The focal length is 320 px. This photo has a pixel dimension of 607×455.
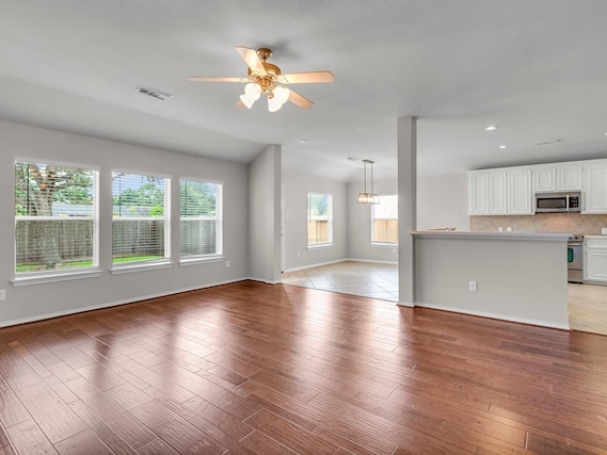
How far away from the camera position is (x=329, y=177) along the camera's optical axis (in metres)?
8.94

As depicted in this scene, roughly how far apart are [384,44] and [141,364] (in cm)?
334

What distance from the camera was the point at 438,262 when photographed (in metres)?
4.35

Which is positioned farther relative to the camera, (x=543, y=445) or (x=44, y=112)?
(x=44, y=112)

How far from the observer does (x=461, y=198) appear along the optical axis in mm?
7743

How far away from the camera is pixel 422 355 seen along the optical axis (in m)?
2.87

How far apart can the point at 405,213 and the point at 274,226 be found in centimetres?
263

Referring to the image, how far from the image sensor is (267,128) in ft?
16.5

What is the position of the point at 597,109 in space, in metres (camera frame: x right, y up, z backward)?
(3.73, 1.50, -3.92)

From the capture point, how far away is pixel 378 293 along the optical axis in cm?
531

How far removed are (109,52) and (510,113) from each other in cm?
458

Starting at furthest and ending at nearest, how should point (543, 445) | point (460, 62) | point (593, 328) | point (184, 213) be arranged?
point (184, 213) → point (593, 328) → point (460, 62) → point (543, 445)

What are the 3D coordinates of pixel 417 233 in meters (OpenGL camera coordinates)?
(1.61, -0.09, -4.43)

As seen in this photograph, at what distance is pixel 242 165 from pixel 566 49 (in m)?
5.31

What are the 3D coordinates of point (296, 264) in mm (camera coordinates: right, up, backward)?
(-178, -944, -8065)

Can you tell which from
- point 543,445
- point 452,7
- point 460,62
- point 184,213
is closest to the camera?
point 543,445

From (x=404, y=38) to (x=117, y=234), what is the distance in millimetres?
4601

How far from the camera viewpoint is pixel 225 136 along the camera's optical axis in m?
5.50

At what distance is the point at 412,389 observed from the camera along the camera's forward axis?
7.49ft

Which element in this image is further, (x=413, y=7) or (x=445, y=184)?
(x=445, y=184)

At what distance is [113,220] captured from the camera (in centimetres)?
481

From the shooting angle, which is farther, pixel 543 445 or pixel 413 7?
pixel 413 7

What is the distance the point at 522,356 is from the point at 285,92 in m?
3.10
